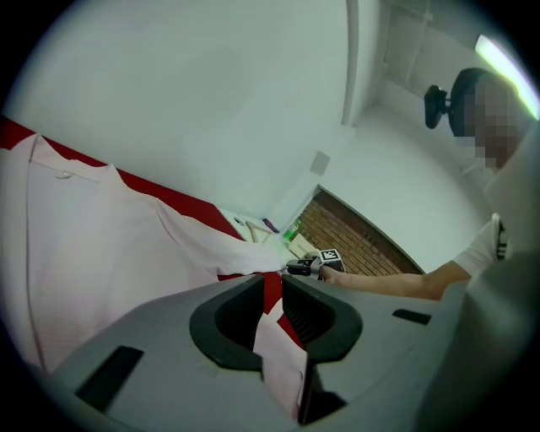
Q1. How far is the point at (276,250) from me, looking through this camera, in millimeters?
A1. Depth: 647 millimeters.

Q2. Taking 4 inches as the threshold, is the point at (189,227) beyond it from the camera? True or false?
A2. True.

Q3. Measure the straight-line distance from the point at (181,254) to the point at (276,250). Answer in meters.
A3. I get 0.508 meters.

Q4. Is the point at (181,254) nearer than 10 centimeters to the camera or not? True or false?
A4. False.

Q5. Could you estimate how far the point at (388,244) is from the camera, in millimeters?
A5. Close to 1077 millimeters.

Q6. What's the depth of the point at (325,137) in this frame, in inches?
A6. The camera is 41.5 inches from the point at (325,137).

